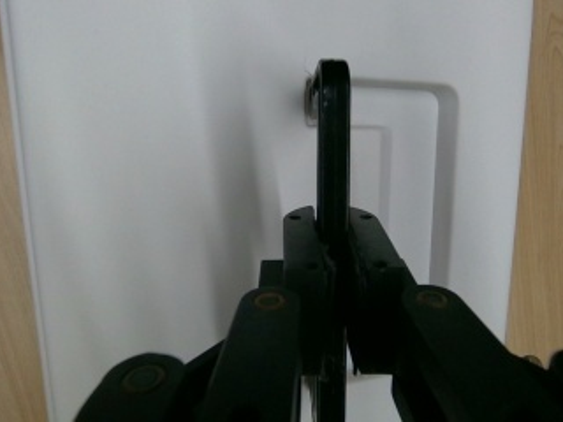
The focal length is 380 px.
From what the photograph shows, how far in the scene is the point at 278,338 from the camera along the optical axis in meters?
0.062

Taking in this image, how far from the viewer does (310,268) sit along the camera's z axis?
0.268 ft

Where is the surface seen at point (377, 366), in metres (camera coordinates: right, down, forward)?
(0.020, 0.033, 0.079)

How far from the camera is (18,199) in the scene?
256 mm

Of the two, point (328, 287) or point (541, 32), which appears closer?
point (328, 287)

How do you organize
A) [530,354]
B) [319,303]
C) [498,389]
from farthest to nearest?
1. [530,354]
2. [319,303]
3. [498,389]

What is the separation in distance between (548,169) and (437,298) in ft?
1.239

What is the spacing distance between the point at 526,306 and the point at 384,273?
0.387 metres

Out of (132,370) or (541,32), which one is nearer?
(132,370)

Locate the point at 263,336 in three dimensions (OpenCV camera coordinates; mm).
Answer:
(-3, 21, 63)

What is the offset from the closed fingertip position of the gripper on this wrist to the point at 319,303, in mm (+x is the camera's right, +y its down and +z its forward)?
(-5, 10, -34)

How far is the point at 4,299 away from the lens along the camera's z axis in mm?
259

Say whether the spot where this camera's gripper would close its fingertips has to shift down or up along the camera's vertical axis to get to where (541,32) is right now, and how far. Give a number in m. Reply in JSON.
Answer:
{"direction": "up", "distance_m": 0.174}

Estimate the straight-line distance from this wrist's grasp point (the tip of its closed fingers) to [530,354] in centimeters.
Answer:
39.3

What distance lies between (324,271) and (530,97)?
0.372 meters

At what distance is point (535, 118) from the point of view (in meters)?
0.354

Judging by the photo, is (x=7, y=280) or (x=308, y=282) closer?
(x=308, y=282)

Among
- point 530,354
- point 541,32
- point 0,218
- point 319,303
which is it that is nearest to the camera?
point 319,303

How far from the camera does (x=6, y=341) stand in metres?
0.262

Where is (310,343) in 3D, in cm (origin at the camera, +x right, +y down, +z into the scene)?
(0.6, 2.7, 7.9)

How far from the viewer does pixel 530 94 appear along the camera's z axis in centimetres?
34.9

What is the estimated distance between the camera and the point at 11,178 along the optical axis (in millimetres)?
253

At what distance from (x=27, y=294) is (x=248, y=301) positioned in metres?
0.255

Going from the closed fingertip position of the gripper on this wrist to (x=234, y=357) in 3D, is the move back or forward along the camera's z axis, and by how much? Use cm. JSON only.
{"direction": "back", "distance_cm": 5.4}

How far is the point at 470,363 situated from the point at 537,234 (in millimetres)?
388

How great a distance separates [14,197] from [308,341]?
25.5 centimetres

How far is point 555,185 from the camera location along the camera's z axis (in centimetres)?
36.9
